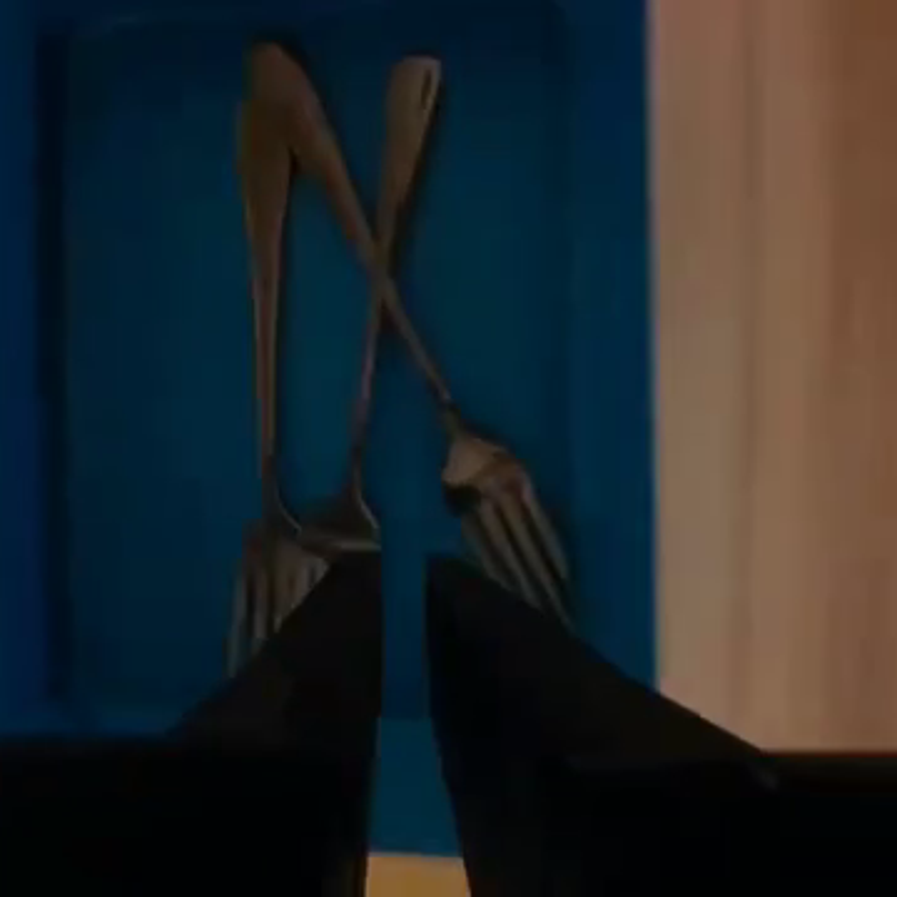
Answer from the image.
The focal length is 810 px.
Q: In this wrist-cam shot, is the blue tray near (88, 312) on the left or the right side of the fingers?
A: Left
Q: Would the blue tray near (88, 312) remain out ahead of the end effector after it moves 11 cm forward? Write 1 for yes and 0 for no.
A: 1
